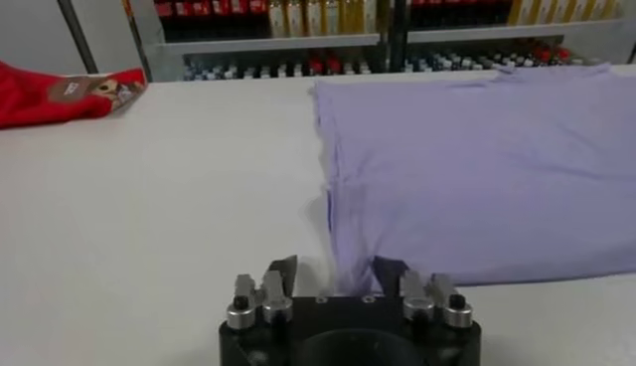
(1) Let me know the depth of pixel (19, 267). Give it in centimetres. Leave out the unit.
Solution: 26.6
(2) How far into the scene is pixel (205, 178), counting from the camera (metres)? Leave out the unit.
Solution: 0.359
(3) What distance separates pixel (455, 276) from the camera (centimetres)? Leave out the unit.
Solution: 26.2
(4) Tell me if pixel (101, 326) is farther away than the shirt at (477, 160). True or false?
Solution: False.
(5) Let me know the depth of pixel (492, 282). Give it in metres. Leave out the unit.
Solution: 0.240
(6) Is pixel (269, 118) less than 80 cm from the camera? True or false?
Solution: True.
